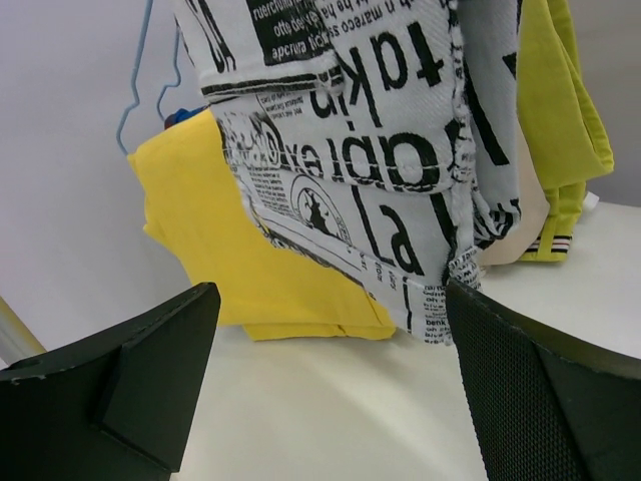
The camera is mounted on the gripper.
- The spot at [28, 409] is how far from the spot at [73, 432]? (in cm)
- About 1.3 cm
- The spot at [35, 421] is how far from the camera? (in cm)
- About 6.1 cm
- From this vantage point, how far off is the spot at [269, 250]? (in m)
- About 0.375 m
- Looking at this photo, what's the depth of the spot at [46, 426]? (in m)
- About 0.063 m
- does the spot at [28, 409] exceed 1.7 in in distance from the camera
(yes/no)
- Yes
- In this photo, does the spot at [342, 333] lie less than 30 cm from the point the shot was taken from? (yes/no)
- No
